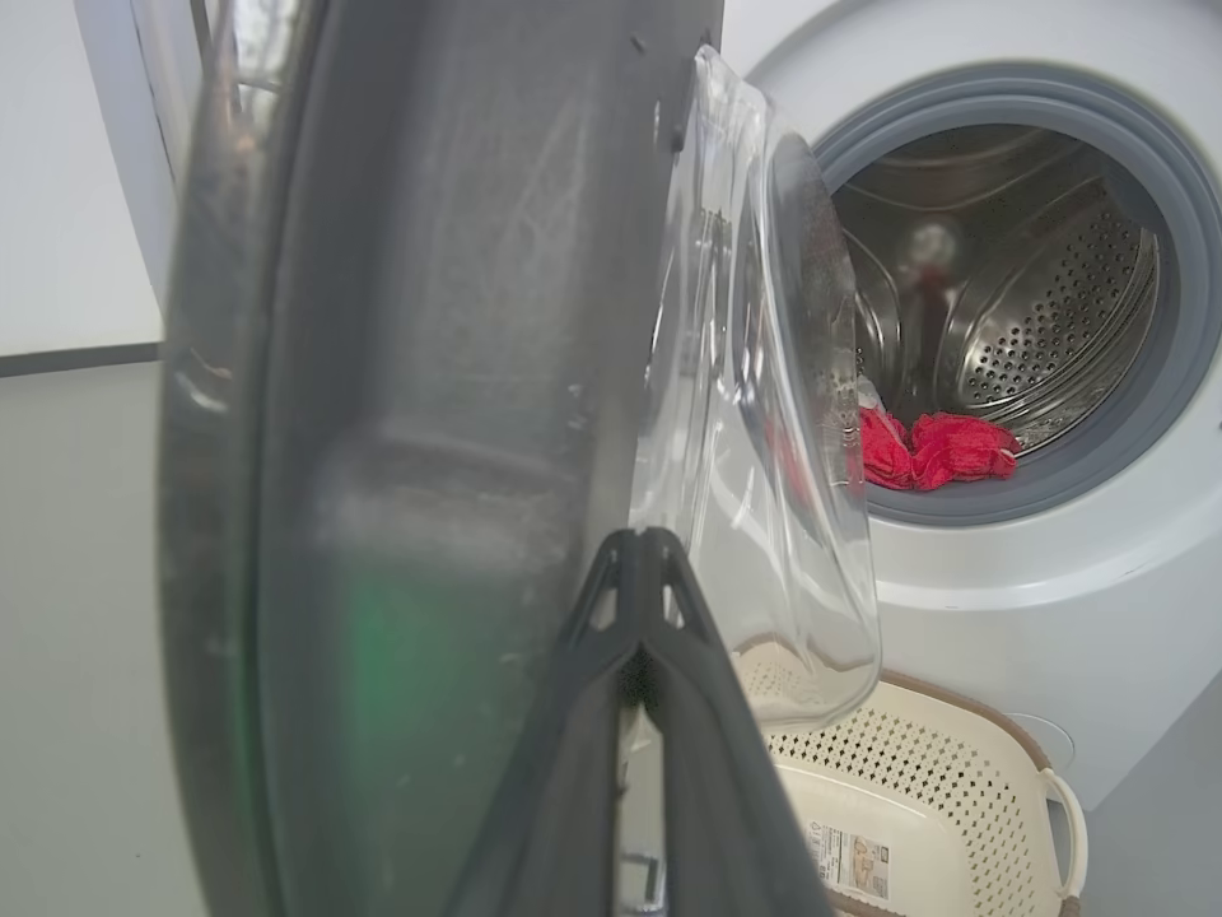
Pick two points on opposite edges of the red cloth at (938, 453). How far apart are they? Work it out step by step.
Real span ≈ 6.6 cm
Endpoints: (937, 486), (941, 413)
Span in pixels = √((941 - 937)² + (486 - 413)²) = 73 px
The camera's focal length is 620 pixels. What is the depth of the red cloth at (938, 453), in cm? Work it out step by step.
Depth = focal length · real span / span in pixels = 620 · 6.6 / 73 = 56.1 cm
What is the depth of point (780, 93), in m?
0.400
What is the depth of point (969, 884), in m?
0.531
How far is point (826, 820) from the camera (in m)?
0.577
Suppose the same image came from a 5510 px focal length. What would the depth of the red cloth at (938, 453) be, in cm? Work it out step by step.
Depth = focal length · real span / span in pixels = 5510 · 6.6 / 73 = 498.2 cm
